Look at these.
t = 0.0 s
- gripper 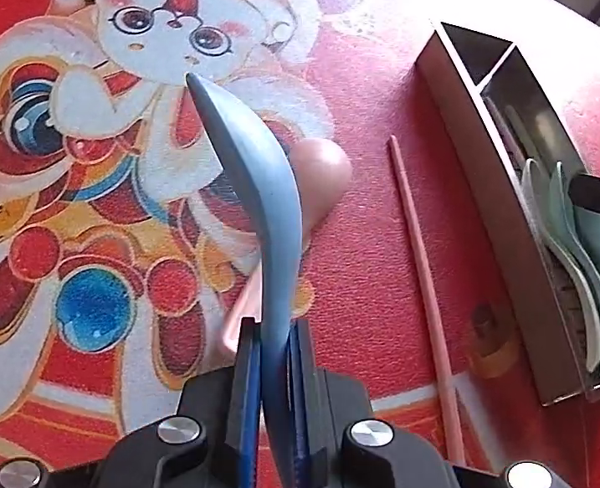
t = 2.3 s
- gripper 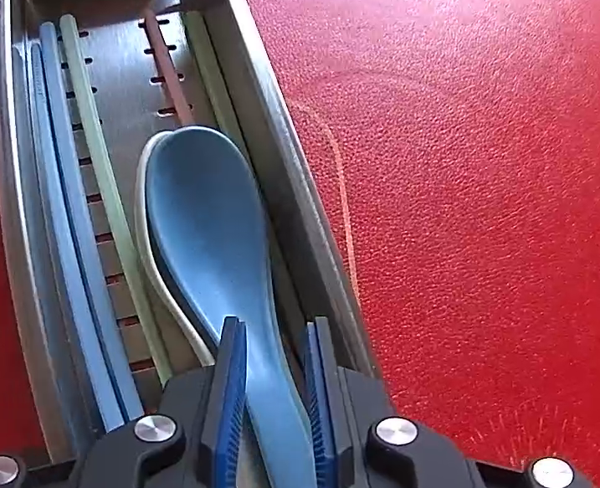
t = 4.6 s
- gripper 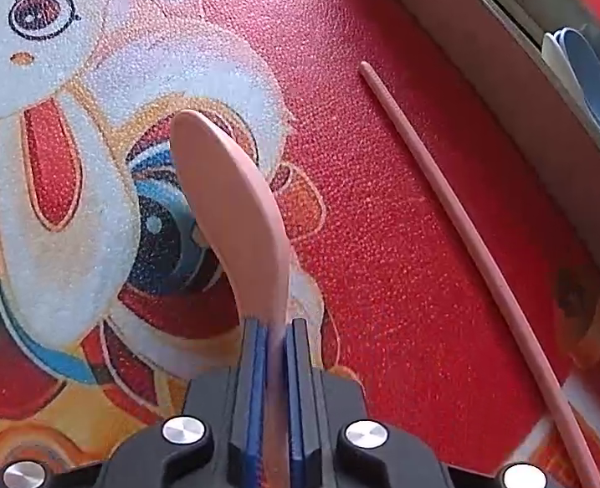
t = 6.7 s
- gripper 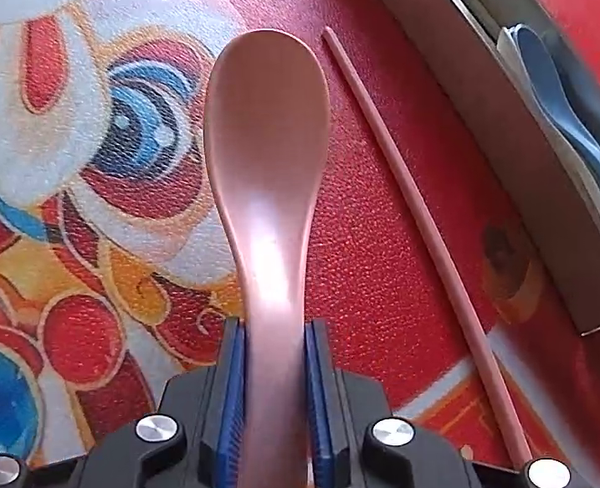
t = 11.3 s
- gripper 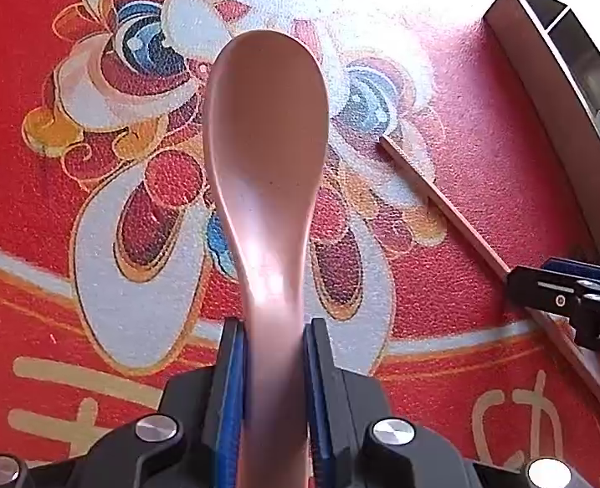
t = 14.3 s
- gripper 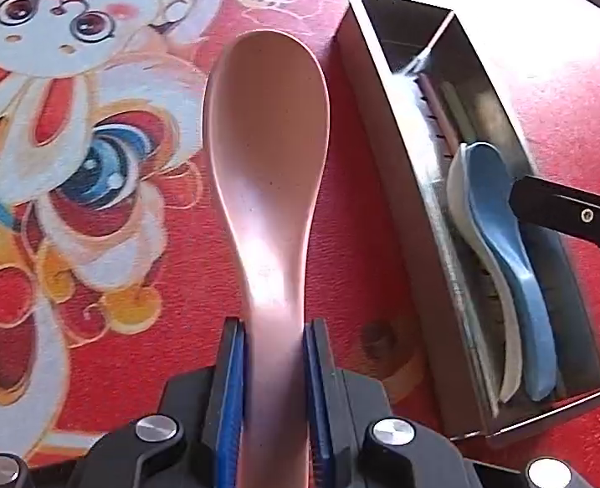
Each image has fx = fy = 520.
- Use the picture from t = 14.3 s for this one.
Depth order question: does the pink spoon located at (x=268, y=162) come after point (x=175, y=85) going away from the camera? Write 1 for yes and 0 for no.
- 0
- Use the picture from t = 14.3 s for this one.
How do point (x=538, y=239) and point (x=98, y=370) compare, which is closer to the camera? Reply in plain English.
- For point (x=538, y=239) versus point (x=98, y=370), closer to the camera is point (x=98, y=370).
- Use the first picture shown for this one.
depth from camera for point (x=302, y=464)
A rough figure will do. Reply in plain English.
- The depth of point (x=302, y=464) is 80 mm.
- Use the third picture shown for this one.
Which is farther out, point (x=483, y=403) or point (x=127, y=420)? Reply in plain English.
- Between point (x=483, y=403) and point (x=127, y=420), the one lying at greater depth is point (x=483, y=403).
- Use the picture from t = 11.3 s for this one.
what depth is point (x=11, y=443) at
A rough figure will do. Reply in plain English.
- Point (x=11, y=443) sits 135 mm from the camera.
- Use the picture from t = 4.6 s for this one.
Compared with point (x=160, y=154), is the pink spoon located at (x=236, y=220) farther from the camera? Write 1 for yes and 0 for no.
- 0
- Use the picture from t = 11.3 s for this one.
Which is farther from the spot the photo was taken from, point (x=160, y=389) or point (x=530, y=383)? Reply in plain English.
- Of point (x=160, y=389) and point (x=530, y=383), the more distant from the viewpoint is point (x=530, y=383).
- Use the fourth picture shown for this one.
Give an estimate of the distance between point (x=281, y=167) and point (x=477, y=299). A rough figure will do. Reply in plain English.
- The direct distance between point (x=281, y=167) and point (x=477, y=299) works out to 108 mm.
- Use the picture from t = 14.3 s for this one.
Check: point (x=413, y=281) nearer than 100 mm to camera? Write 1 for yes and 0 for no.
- 0
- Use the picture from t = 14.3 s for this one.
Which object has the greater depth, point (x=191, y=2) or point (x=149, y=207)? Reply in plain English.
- Looking at point (x=191, y=2) and point (x=149, y=207), the one further back is point (x=191, y=2).
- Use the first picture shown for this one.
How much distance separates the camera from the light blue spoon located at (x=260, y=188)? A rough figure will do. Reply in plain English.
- The camera is separated from the light blue spoon located at (x=260, y=188) by 112 mm.
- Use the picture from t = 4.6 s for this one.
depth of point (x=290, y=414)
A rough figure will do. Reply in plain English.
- Point (x=290, y=414) is at a depth of 92 mm.
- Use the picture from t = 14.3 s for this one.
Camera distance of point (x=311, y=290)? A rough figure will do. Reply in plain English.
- The distance between the lens and point (x=311, y=290) is 245 mm.
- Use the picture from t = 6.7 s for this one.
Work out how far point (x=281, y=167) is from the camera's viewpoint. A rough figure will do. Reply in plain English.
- The z-distance from the camera to point (x=281, y=167) is 137 mm.
